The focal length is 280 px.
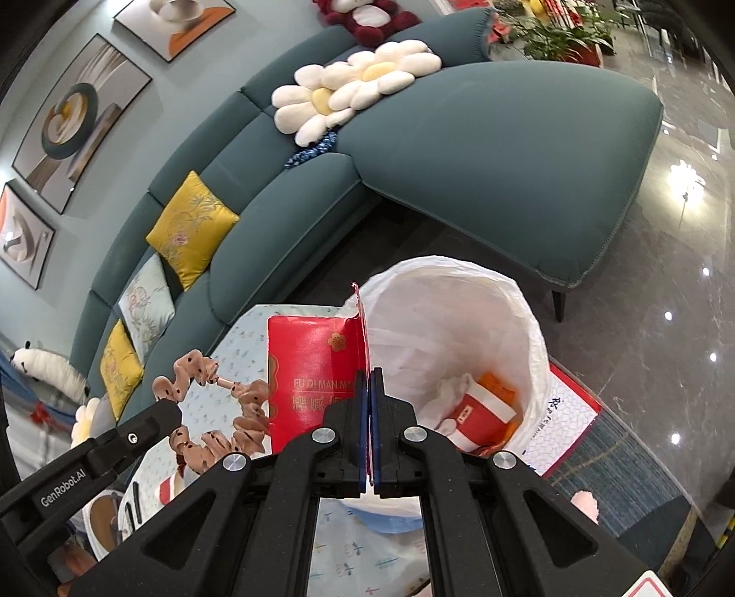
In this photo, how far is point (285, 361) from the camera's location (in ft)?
0.47

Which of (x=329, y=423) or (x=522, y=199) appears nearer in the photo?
(x=329, y=423)

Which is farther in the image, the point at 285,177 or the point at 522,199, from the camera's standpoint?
the point at 285,177

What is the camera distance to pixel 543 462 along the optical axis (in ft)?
1.09

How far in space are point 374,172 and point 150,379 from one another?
48.85 inches

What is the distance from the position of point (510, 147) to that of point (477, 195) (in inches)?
4.71

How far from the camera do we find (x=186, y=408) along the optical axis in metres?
0.53

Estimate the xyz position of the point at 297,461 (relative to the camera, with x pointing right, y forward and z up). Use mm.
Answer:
(-19, 67, -41)

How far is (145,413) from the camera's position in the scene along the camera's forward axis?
106mm

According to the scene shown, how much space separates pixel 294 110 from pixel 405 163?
0.86 metres

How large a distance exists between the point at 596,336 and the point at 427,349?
1.590 feet

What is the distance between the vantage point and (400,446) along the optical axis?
7.7 cm

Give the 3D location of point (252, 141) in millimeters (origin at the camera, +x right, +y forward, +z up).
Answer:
(-574, 1138, 818)

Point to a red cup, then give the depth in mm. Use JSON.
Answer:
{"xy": [477, 413], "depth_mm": 348}

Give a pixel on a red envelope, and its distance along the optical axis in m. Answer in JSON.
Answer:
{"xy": [312, 367], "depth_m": 0.143}

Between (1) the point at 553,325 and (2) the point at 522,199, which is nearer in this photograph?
(2) the point at 522,199

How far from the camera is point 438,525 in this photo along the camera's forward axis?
0.154 feet

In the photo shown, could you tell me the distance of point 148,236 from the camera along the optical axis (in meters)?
1.09

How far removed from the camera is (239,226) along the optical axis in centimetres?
101.6
